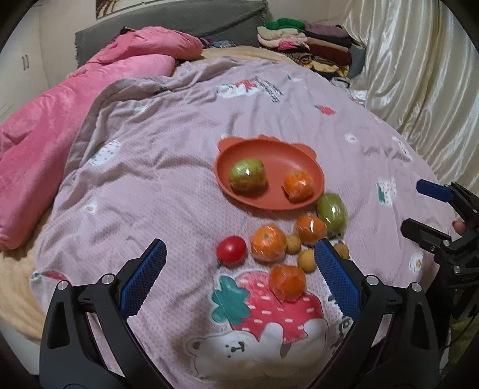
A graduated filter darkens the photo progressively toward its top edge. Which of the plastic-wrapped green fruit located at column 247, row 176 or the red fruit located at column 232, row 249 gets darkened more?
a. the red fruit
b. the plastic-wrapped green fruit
b
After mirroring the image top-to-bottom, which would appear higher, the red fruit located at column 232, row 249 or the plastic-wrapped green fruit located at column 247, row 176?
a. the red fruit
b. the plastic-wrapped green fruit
a
